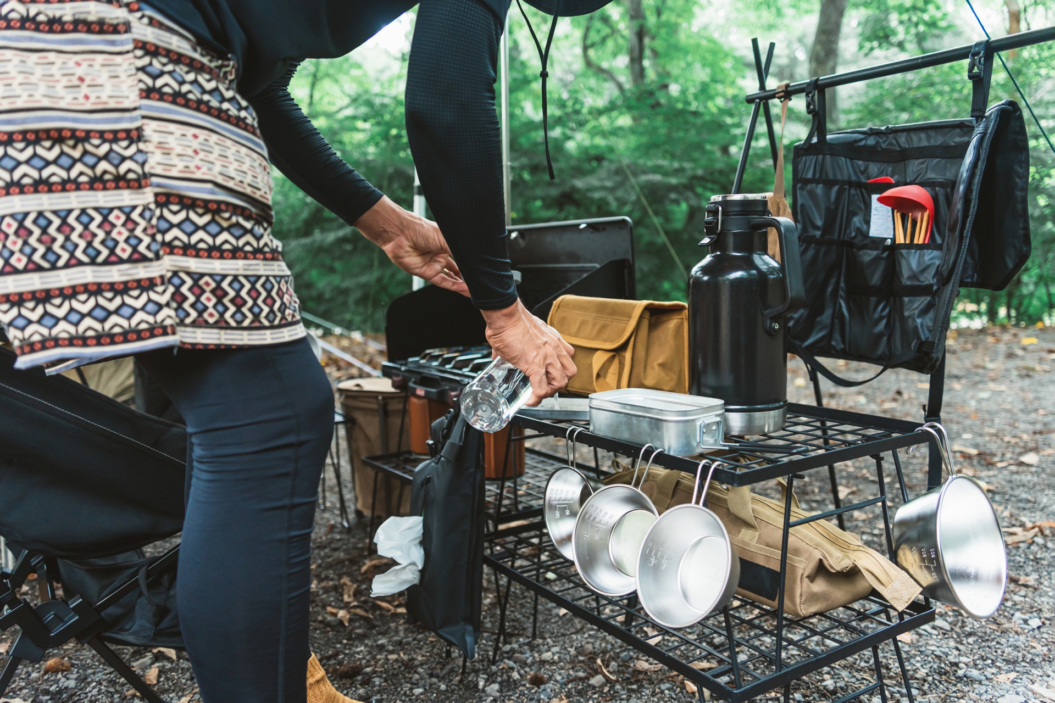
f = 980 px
**Question:** The spot at (209, 268) is it farther from camera than the aluminum camping cup at pixel (953, 541)? (yes/no)
**Answer:** no

**Question:** Given the spot at (90, 151) and the khaki fabric bag at pixel (810, 550), return the one closer to the camera.
**Answer:** the spot at (90, 151)

**Question:** What depth does the camera see the metal mess tin at?
**Answer:** 1.24m

**Question:** Estimate the distance from the camera to the spot at (456, 494).
**Answer:** 1.53m

**Question:** Next, the distance between the aluminum camping cup at pixel (953, 541) and the khaki fabric bag at pixel (810, 550).
**Answer:** 0.18m

